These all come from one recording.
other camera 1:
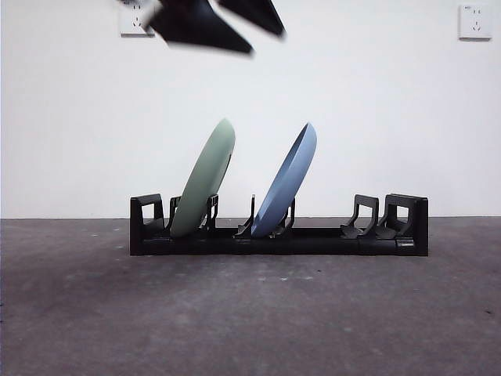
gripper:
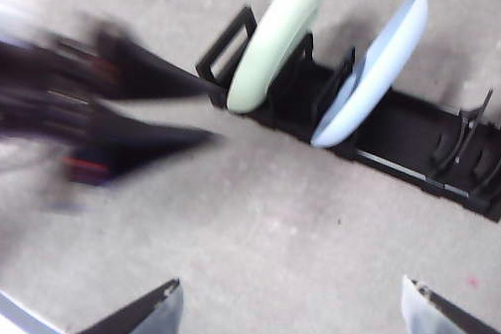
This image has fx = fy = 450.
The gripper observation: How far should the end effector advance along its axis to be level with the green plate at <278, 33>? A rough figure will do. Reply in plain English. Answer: I'd say 360 millimetres.
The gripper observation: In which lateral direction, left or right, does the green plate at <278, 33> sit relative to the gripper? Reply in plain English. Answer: Hmm, left.
